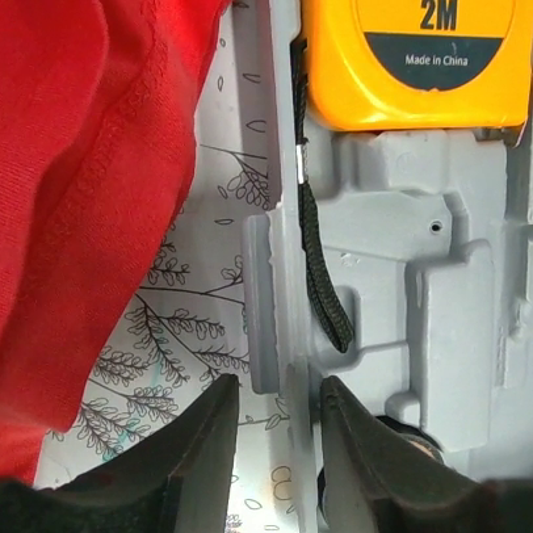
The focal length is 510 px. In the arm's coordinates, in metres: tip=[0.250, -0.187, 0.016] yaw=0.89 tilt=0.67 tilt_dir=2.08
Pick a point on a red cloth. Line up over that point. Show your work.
Red cloth: at (30, 124)
Where the gripper would land: (276, 385)
Error right in the image ≈ -0.053 m
Error up in the image ≈ 0.067 m
Image right, in the arm's axes = (cos(yaw), sin(yaw)) = (cos(0.89), sin(0.89)) = (0.629, 0.777)
Image up, in the arm's axes = (-sin(yaw), cos(yaw)) = (-0.777, 0.629)
Move = error right · image right + error up · image up = -0.053 · (0.629, 0.777) + 0.067 · (-0.777, 0.629) = (-0.085, 0.001) m
Target = tip + move = (0.250, -0.187) + (-0.085, 0.001) = (0.165, -0.186) m
Length of the move = √((-0.085)² + 0.001²) = 0.085 m
Lined up before the move (within 0.02 m)? 0.085 ≥ 0.02, so no
